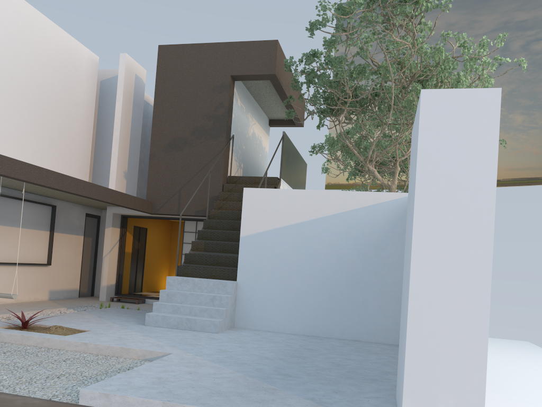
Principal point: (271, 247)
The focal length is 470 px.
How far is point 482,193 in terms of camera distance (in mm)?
2936

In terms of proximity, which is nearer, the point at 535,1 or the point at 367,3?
the point at 367,3

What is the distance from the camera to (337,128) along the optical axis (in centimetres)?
2179

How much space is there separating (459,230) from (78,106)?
10007 mm

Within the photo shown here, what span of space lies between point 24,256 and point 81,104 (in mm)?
3811

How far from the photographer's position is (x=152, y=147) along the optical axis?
33.8 ft

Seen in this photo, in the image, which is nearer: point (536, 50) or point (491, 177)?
point (491, 177)

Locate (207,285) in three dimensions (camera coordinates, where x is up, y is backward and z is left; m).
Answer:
(-0.60, -7.42, 1.01)

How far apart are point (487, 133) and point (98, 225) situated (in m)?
10.5

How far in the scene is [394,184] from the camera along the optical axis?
9008 mm

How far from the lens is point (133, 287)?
1193 centimetres

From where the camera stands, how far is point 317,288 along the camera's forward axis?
717 centimetres

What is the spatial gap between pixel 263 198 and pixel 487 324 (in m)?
4.94

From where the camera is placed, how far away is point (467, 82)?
7404 mm

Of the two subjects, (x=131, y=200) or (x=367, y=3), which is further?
(x=131, y=200)

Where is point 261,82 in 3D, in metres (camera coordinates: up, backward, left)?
(3.78, -10.69, 0.21)

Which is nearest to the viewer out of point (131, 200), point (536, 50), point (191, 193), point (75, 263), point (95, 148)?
point (131, 200)

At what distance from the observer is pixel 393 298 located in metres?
6.91

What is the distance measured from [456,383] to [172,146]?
8565mm

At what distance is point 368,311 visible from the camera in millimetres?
6980

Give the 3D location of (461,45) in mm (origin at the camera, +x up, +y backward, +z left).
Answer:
(3301, -7650, -3124)

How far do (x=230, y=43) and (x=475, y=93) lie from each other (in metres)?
8.11

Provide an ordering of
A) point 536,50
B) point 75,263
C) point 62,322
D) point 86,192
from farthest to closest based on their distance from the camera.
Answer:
point 536,50
point 75,263
point 86,192
point 62,322
